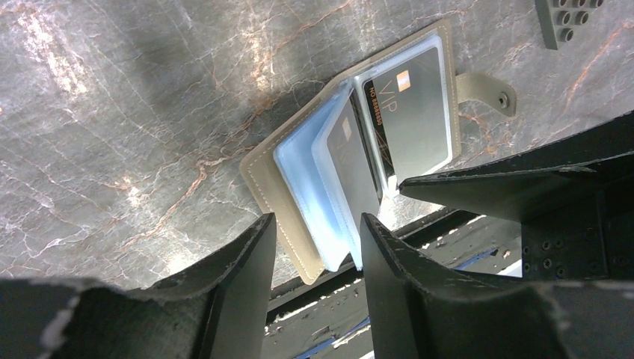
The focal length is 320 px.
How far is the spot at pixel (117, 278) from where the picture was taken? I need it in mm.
177 millimetres
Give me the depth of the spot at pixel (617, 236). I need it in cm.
13.7 centimetres
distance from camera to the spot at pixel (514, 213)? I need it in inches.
7.1 inches
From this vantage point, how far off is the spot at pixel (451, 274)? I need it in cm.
8.1 centimetres
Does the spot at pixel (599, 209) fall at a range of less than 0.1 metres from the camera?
no
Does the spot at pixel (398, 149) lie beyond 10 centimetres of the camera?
yes
